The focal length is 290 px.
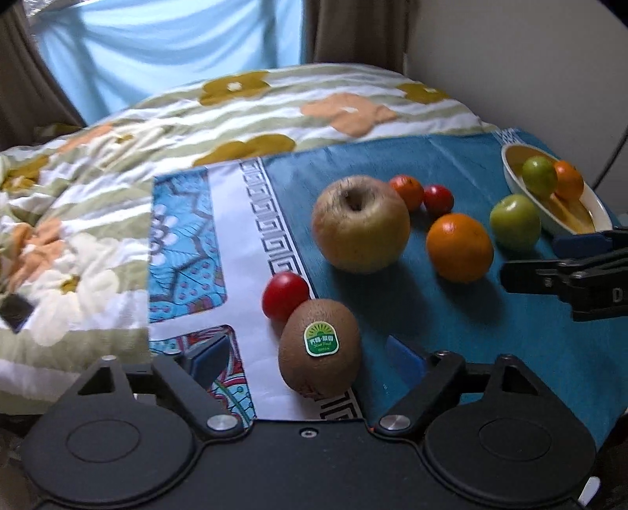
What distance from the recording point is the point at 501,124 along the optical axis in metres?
0.860

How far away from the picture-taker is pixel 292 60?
124.8 cm

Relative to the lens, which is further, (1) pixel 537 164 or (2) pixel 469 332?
(1) pixel 537 164

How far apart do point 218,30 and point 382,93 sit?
869 millimetres

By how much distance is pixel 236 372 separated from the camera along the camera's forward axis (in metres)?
0.181

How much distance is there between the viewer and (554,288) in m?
0.114

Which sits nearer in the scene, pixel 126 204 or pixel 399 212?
pixel 399 212

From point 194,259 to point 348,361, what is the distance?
6.03 inches

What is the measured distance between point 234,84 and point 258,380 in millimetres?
1091

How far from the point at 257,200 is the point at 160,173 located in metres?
0.510

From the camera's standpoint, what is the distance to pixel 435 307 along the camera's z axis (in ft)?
0.686

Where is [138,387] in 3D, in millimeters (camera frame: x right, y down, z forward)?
(-59, 40, 83)

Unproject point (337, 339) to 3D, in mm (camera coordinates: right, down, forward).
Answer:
(16, 37, 158)

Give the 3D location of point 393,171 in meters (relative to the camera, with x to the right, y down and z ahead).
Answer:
(0.095, -0.114, 0.308)

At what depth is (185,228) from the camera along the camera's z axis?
0.255 m

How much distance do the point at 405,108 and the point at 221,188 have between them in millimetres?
806

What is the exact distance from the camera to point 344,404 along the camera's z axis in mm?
170

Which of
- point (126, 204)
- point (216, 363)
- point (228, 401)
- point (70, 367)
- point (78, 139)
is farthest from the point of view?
point (78, 139)

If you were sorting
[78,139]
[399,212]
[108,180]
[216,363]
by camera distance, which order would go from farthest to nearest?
[78,139]
[108,180]
[399,212]
[216,363]

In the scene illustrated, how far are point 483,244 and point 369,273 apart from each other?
0.094 meters

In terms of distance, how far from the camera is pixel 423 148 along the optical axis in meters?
0.340

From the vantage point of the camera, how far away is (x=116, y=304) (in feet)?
1.350

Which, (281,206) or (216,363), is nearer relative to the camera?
(216,363)
